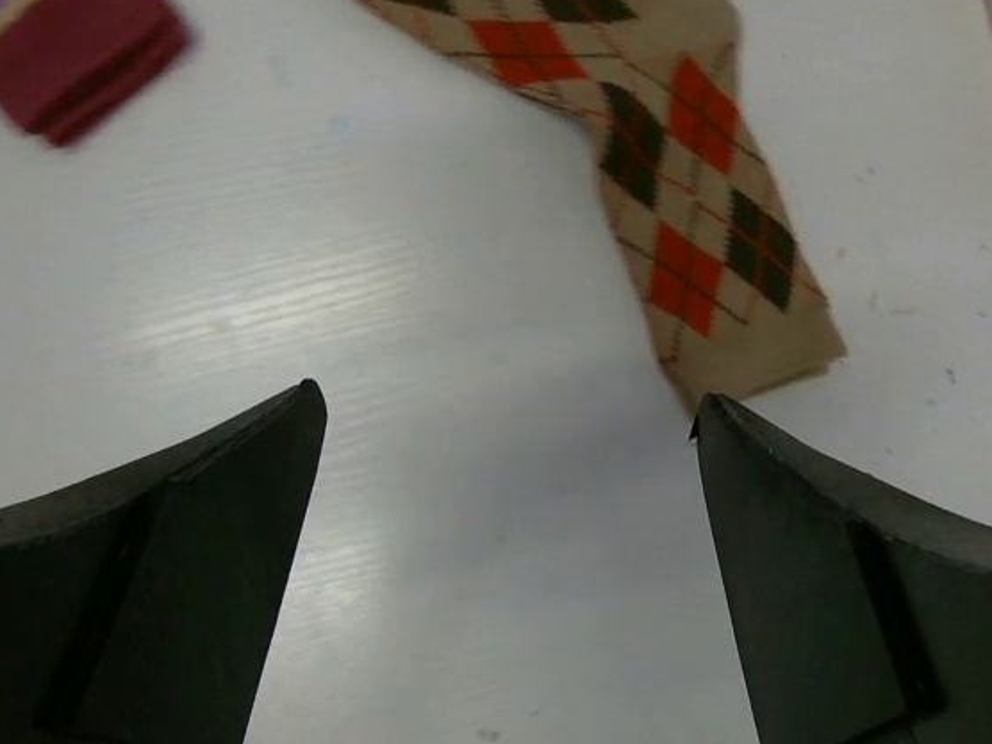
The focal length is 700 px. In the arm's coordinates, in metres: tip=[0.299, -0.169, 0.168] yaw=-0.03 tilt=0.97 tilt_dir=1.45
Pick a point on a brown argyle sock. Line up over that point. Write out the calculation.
Brown argyle sock: at (623, 49)
Spot straight below the gripper: (477, 393)
Error right in the image ~ 0.060 m
Error up in the image ~ 0.149 m
Image right, in the arm's axes = (cos(yaw), sin(yaw)) = (cos(-0.03), sin(-0.03)) = (1.000, -0.030)
Image up, in the arm's axes = (-sin(yaw), cos(yaw)) = (0.030, 1.000)
Move = error right * image right + error up * image up = 0.060 * (1.000, -0.030) + 0.149 * (0.030, 1.000) = (0.064, 0.147) m
New position = tip + move = (0.299, -0.169) + (0.064, 0.147) = (0.363, -0.022) m
Length of the move = sqrt(0.064**2 + 0.147**2) = 0.160 m
Lined up to begin with (within 0.02 m)? 0.160 >= 0.02, so no
